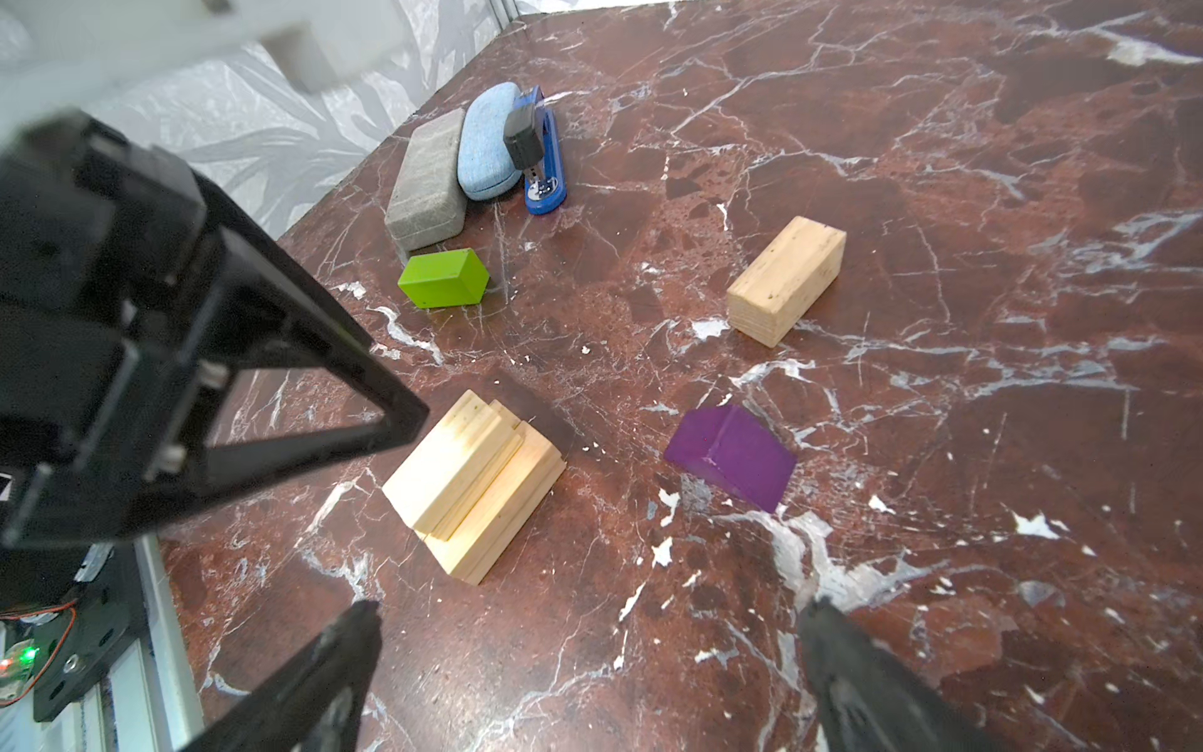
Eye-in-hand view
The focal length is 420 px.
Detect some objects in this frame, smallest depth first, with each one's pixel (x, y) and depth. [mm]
purple block: [727, 447]; 189 mm
wooden block: [433, 490]; 191 mm
wooden block: [485, 532]; 208 mm
wooden block: [769, 297]; 217 mm
green block: [454, 277]; 318 mm
blue stapler: [531, 140]; 334 mm
gray case: [427, 205]; 378 mm
light blue case: [486, 170]; 382 mm

